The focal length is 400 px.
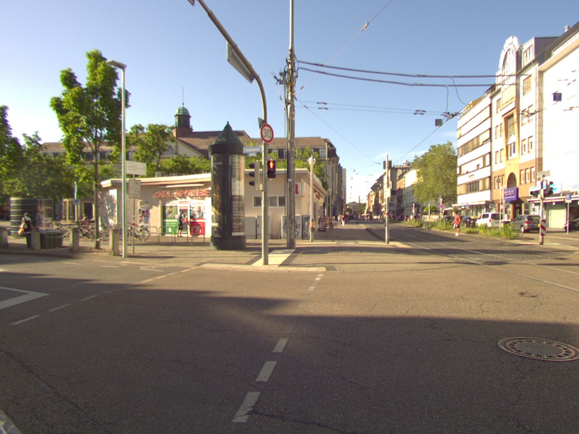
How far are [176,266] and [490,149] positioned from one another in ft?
174

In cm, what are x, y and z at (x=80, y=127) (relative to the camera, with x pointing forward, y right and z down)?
(1720, -858, -358)

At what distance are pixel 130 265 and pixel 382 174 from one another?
12555mm

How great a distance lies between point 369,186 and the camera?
795 inches

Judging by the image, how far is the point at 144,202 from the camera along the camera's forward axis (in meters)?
29.6

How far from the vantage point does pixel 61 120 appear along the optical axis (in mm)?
17588

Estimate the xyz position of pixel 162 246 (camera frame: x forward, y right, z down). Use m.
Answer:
(18.82, -5.76, 1.31)

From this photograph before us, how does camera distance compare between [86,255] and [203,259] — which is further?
[86,255]

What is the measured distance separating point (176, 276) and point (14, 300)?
3.28 meters

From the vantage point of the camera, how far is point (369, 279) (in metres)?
8.72

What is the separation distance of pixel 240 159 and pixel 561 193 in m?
28.6

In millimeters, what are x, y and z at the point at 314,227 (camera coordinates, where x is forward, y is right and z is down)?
(21121, 1332, 518)

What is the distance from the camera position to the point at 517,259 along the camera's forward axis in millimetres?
11654

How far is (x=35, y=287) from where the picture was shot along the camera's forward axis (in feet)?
28.2

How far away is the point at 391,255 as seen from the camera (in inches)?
523

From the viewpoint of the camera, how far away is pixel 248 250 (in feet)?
52.9

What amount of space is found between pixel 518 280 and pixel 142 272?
30.0ft

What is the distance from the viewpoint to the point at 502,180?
50628mm

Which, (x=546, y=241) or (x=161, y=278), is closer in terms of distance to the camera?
(x=161, y=278)

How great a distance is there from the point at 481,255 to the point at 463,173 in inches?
2327

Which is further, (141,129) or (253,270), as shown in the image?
(141,129)

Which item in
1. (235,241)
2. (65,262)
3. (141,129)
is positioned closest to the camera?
(65,262)

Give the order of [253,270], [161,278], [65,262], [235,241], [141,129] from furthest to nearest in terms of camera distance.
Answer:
[141,129], [235,241], [65,262], [253,270], [161,278]
